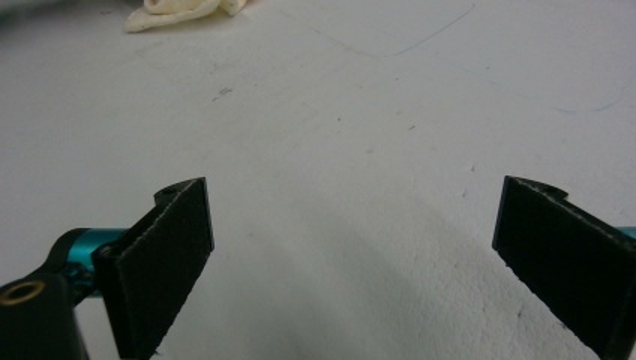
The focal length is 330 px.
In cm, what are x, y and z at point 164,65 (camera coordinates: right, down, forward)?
(-11.7, -8.7, 24.8)

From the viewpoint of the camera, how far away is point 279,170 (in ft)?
0.59

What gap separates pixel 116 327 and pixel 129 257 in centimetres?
1.3

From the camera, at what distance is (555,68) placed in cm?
23.0

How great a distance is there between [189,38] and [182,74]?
5.3 centimetres

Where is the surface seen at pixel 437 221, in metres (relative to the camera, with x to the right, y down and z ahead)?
(0.057, 0.020, 0.156)

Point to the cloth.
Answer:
(180, 12)

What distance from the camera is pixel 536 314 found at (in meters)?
0.13

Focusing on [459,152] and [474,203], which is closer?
[474,203]

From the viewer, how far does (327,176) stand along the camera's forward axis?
175 mm

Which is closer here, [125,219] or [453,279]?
[453,279]

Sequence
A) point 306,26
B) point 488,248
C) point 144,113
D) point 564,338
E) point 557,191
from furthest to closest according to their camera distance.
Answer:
point 306,26 > point 144,113 > point 488,248 > point 564,338 > point 557,191

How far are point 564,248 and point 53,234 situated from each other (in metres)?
0.21

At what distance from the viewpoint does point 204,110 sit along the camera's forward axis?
21.3 centimetres

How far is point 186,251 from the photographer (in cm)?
8.3

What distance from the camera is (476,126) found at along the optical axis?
7.69 inches

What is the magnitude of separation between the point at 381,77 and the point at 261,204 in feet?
0.42

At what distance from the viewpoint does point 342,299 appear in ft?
0.44
